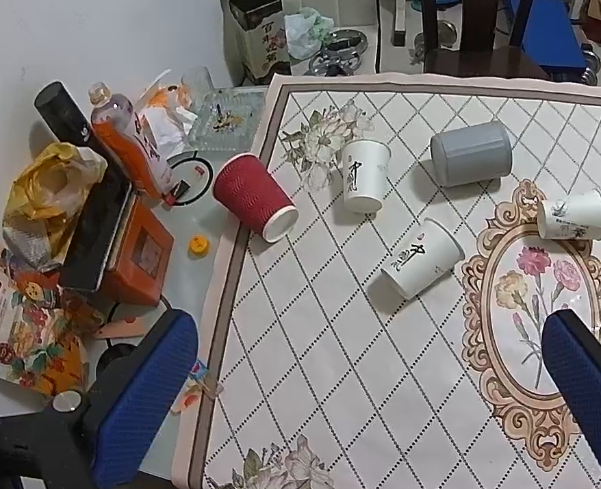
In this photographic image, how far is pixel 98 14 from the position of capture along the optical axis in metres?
0.61

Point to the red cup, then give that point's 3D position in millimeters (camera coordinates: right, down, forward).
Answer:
(254, 196), at (-63, -64, 573)

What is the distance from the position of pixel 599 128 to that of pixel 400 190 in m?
0.40

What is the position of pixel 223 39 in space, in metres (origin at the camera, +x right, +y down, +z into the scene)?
(-0.242, -0.584, 1.112)

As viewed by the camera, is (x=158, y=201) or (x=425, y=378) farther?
(x=158, y=201)

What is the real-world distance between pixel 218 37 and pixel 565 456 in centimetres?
122.8

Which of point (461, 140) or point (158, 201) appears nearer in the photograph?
point (461, 140)

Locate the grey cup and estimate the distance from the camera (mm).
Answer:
[470,153], 533 mm

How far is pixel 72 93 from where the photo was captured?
59.9 centimetres

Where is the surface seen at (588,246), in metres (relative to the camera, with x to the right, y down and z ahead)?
(0.409, 0.015, 0.504)

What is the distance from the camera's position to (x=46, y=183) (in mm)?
512

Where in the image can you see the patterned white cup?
(573, 214)

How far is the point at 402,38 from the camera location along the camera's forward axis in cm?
189.2

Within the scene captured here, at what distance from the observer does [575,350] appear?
3.46 inches

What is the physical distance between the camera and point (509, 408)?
1.433 ft

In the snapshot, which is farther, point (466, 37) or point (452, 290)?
point (466, 37)

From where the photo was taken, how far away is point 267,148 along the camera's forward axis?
703mm

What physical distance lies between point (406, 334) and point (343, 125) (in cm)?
37.3

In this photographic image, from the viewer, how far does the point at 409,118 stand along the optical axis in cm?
67.8

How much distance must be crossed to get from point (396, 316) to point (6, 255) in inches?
21.36
